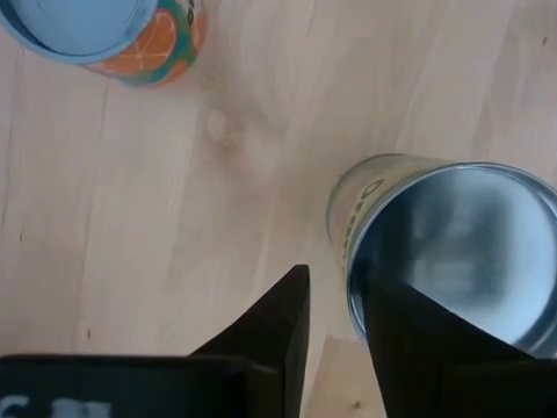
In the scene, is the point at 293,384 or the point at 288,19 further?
the point at 288,19

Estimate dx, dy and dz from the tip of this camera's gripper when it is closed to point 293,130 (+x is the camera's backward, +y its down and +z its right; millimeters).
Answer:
(-85, -60, -9)

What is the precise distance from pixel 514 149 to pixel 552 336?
0.381 feet

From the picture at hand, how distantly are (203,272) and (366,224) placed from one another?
131 millimetres

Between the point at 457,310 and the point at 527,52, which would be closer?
the point at 457,310

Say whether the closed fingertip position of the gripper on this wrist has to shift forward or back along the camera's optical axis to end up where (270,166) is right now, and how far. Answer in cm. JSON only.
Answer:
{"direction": "forward", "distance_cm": 8.8}

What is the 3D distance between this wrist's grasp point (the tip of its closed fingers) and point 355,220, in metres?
0.018

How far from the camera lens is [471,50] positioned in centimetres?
18.2

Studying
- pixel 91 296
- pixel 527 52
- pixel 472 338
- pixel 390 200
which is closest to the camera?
pixel 472 338

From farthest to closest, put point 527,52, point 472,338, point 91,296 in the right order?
point 91,296
point 527,52
point 472,338

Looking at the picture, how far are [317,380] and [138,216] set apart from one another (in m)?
0.137

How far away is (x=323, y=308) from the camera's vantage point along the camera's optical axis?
209 millimetres

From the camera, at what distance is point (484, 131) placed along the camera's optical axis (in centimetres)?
18.9

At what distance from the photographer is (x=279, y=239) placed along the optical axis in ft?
0.667

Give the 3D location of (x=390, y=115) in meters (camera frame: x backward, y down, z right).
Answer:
(-0.189, -0.048, 0.057)

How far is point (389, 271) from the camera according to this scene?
0.106 metres

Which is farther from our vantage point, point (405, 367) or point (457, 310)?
point (457, 310)

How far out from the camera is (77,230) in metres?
0.207

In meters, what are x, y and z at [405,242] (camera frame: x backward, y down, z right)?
(-0.105, 0.009, 0.036)

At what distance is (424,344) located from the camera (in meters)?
0.063

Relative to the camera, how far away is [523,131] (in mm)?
188

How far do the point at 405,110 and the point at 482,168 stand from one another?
0.324 feet

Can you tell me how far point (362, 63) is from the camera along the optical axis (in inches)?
7.31

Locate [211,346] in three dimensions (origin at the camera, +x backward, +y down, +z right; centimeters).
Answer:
(-6.2, 2.3, -1.1)

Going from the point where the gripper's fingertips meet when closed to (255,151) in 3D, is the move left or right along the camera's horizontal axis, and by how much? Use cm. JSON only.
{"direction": "left", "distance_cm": 2.8}

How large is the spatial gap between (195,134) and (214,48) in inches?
1.70

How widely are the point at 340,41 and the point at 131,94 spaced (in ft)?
0.354
